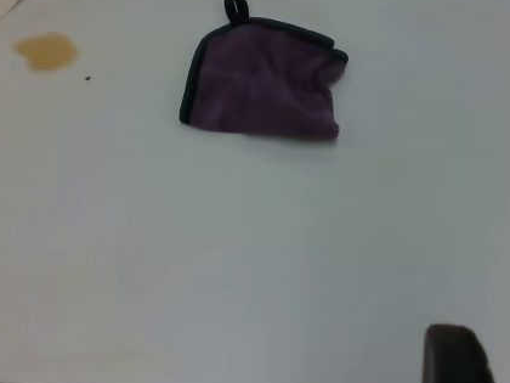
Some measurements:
Let's figure out how wide the rag is. (Unit: cm) Reply in plain English.
Answer: Around 11.8 centimeters across.
What's the depth of the rag in this frame? (Unit: cm) Reply in plain English.
Answer: Roughly 56.8 centimeters.
